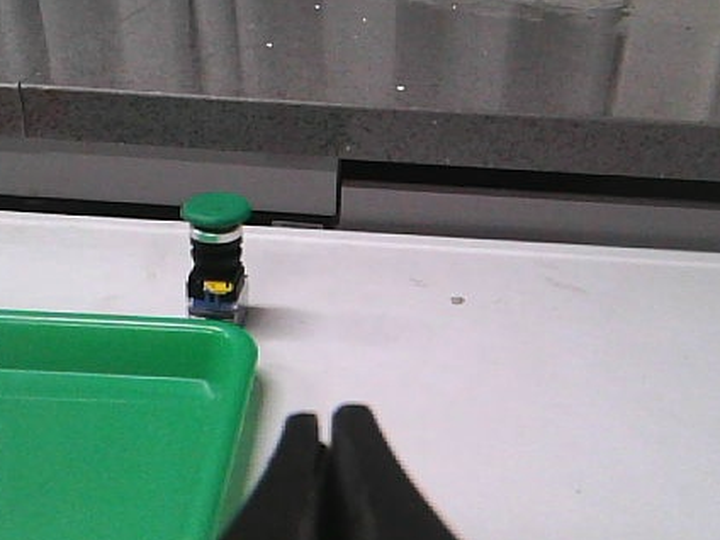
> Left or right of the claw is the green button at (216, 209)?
I'm going with left.
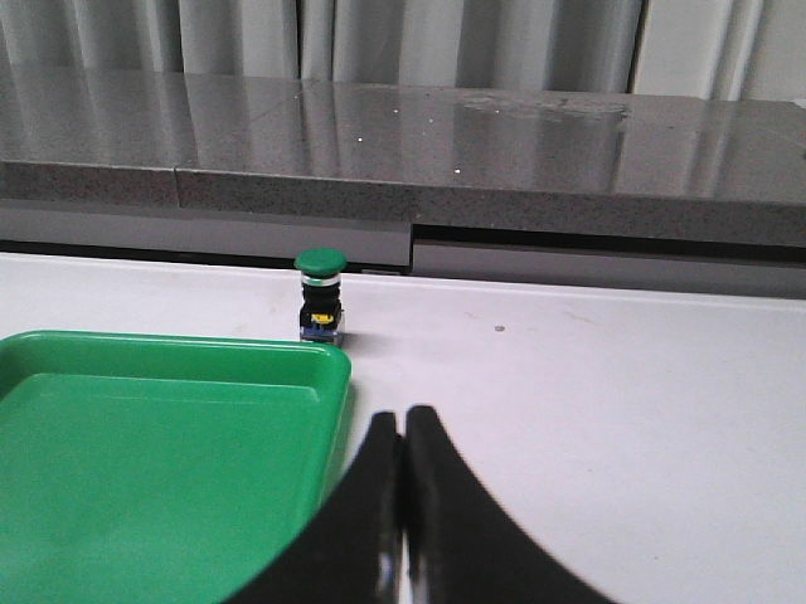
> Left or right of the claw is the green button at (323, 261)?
I'm going with left.
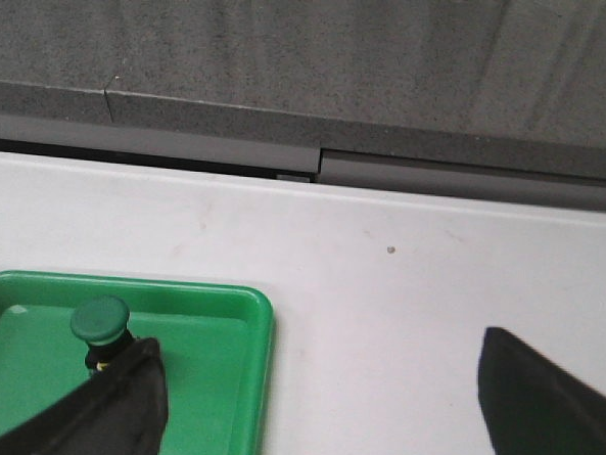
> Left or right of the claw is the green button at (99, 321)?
I'm going with left.
